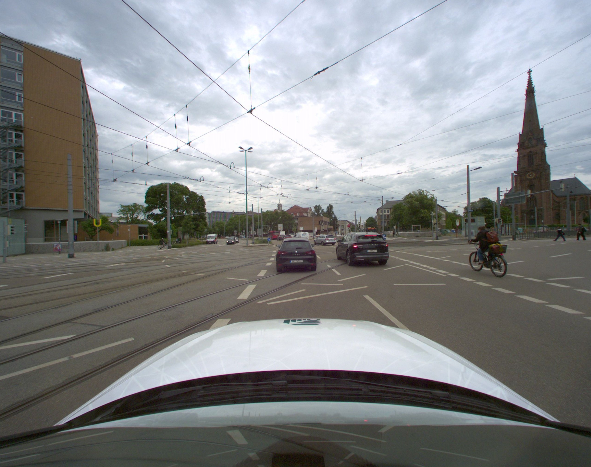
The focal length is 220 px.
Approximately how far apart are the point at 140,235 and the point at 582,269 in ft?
228

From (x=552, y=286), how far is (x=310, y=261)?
7.00m

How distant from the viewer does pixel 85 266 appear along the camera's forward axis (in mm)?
13292

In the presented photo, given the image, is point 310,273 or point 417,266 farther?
point 417,266

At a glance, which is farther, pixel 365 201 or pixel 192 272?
pixel 365 201

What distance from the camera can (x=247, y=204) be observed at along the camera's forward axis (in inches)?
1320

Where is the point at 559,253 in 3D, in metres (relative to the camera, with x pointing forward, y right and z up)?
(13.03, 15.65, -1.17)

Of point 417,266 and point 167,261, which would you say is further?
point 167,261

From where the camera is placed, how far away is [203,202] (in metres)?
76.5

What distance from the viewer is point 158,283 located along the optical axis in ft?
25.4

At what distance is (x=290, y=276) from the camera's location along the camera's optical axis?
8.25m

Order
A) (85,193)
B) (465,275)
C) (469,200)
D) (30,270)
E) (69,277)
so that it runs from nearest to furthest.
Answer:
(465,275), (69,277), (30,270), (469,200), (85,193)

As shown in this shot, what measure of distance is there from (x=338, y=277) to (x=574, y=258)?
511 inches

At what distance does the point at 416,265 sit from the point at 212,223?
3094 inches

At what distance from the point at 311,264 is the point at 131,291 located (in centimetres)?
579

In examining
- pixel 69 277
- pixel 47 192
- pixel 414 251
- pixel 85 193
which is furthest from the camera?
pixel 85 193

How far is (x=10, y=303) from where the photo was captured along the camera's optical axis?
18.9 feet

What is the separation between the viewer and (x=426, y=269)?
8.90 meters

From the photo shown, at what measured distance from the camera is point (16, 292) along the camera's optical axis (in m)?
7.03

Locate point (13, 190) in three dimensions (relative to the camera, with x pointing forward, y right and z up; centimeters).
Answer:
(4108, -5069, 757)

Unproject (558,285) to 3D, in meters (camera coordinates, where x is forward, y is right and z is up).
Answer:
(5.92, 7.07, -1.39)

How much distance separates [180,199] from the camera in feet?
234

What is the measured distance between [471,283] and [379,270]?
3125 millimetres
